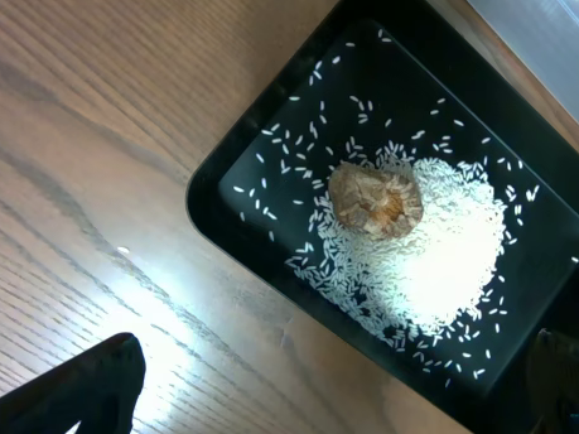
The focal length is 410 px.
Which direction, left or right, aligns the end effector with the shallow black tray at <246, 169>?
a. right
b. left
Answer:
b
In the approach direction, what's the distance between the fingertips and the shallow black tray at <246, 169>?
a. 0.290 m
b. 0.172 m
c. 0.831 m
d. 0.491 m
Answer:
b
